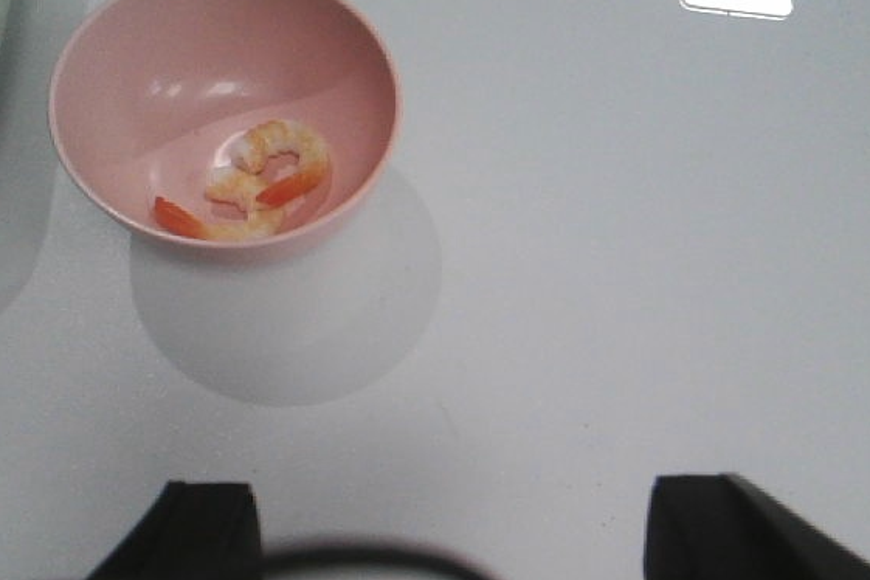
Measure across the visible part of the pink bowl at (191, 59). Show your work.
Actual size ≈ 13.2 cm
Edges: (50, 113), (399, 113)
Size in pixels = 399 - 50 = 349 px
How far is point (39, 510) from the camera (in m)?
0.294
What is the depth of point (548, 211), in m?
0.369
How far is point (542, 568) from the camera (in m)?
0.306
